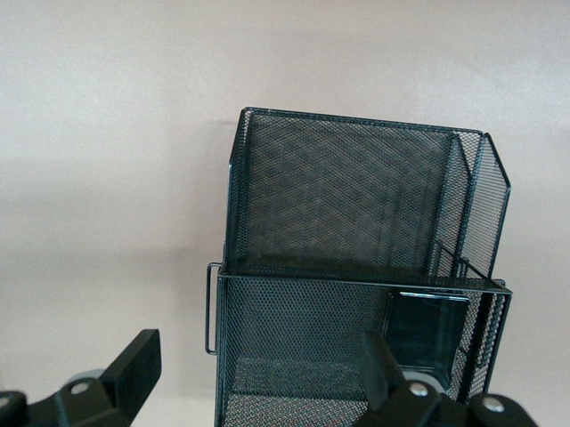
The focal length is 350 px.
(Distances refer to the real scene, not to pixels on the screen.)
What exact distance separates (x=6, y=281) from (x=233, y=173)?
35.8 cm

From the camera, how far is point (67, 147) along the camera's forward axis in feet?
1.301

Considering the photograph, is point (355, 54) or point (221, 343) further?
point (355, 54)

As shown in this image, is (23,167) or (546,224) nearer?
(23,167)

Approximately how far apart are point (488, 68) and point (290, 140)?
24.1 cm

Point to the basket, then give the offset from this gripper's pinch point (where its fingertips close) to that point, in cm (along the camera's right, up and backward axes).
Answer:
(356, 120), offset (8.5, 16.1, -20.5)

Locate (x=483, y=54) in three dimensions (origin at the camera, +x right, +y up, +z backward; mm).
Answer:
(223, 182, -388)

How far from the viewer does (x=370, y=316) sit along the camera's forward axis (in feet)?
1.029

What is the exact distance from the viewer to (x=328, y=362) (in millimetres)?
356

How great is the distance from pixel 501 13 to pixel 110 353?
632 millimetres

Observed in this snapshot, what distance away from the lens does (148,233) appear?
16.63 inches

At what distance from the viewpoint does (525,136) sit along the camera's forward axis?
40.9 centimetres

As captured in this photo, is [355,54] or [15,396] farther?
[355,54]

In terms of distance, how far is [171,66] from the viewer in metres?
0.381

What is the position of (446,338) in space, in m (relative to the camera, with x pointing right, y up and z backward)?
(0.146, -0.113, -0.314)

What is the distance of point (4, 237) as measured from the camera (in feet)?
1.371

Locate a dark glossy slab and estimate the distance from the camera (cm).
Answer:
(426, 329), 31.1 cm

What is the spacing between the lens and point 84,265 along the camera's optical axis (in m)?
0.429

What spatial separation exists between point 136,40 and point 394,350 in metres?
0.417
